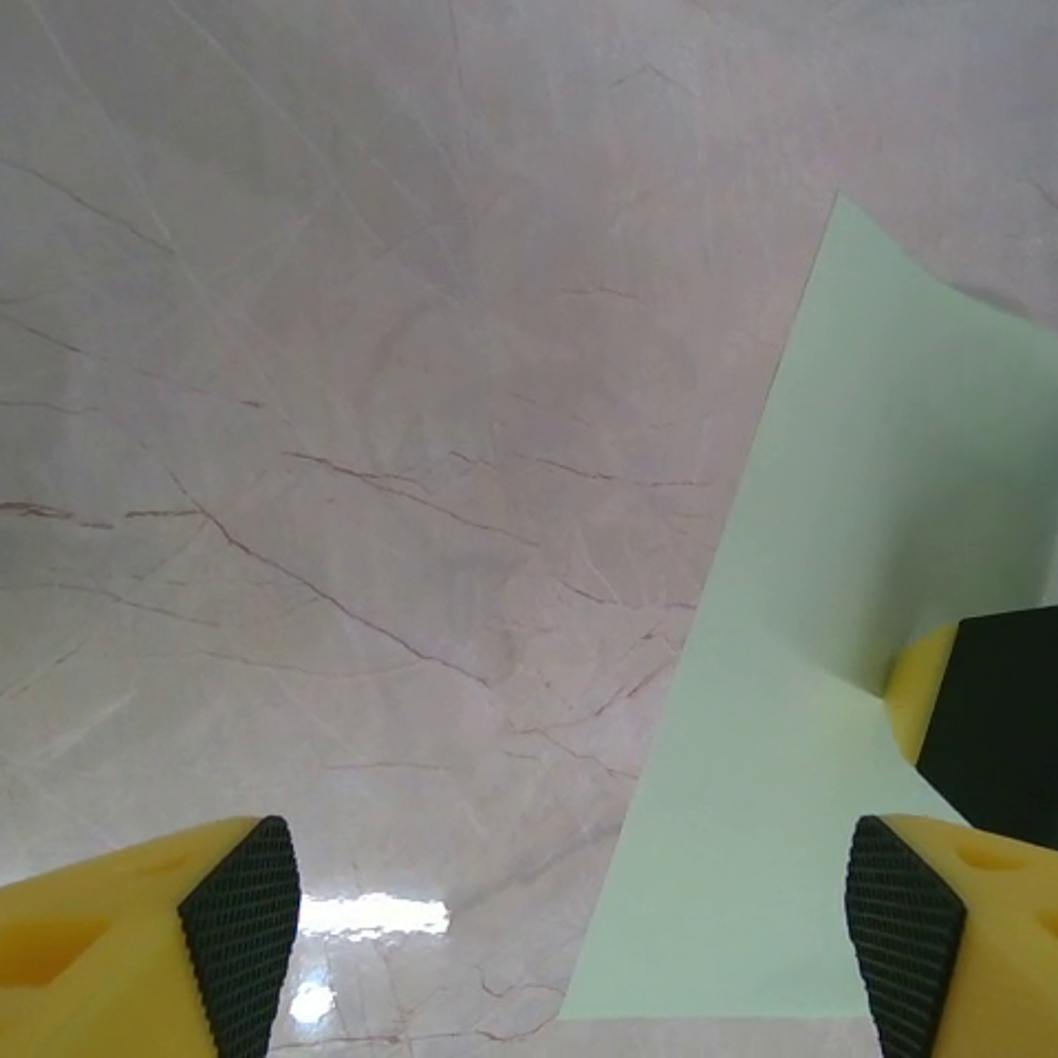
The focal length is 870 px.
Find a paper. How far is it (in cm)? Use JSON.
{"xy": [924, 461], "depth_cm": 22.7}
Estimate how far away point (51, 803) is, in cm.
11.9
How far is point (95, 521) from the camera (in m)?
0.12
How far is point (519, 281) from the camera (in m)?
0.15
